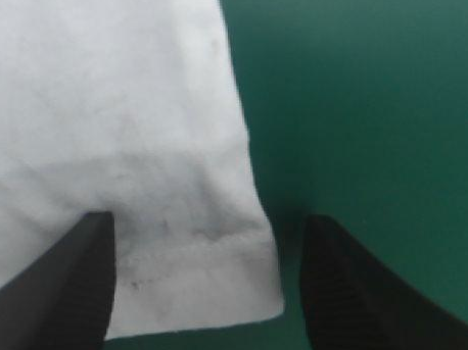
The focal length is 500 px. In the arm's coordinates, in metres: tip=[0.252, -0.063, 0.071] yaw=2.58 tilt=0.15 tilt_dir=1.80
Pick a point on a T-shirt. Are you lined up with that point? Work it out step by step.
T-shirt: pixel (193, 284)
Spot straight below the gripper: (207, 249)
Offset right in the picture ≈ -0.004 m
Offset up in the picture ≈ -0.011 m
Picture right, in the arm's axes = (cos(yaw), sin(yaw)) = (cos(2.58), sin(2.58)) = (-0.846, 0.533)
Picture up, in the arm's axes = (-sin(yaw), cos(yaw)) = (-0.533, -0.846)
Move = offset right × picture right + offset up × picture up = -0.004 × (-0.846, 0.533) + (-0.011) × (-0.533, -0.846) = (0.009, 0.007) m
New position = tip + move = (0.252, -0.063) + (0.009, 0.007) = (0.261, -0.056) m
Length of the move = √(0.009² + 0.007²) = 0.011 m
Lined up (within 0.02 m)? 0.011 < 0.02, so yes
